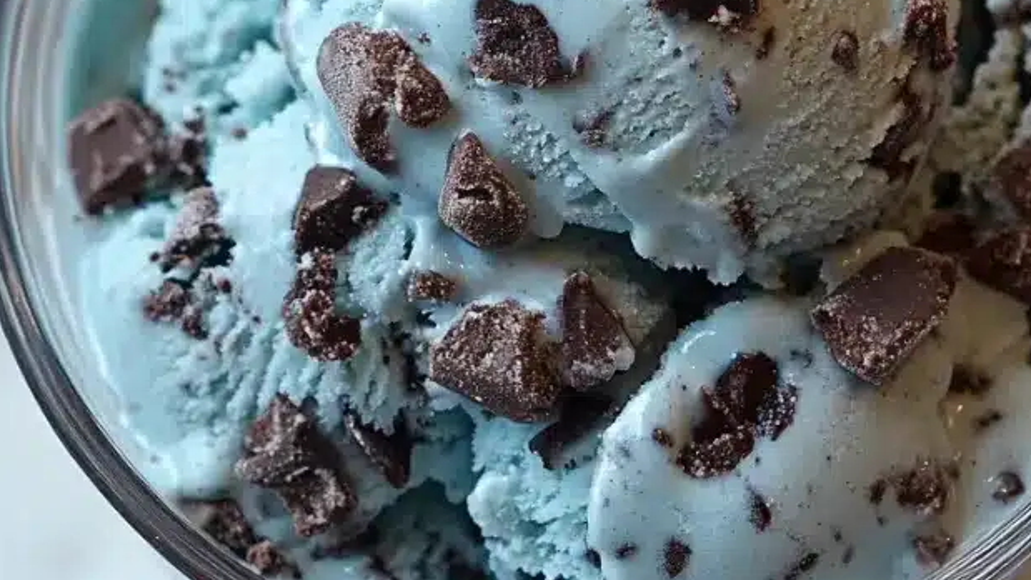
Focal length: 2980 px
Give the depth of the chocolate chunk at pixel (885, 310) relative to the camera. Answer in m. 0.249
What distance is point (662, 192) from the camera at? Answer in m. 0.247
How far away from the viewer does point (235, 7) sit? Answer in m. 0.276
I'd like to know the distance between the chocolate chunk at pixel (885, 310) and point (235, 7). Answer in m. 0.069
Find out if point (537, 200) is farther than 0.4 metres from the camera no
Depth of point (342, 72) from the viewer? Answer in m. 0.248
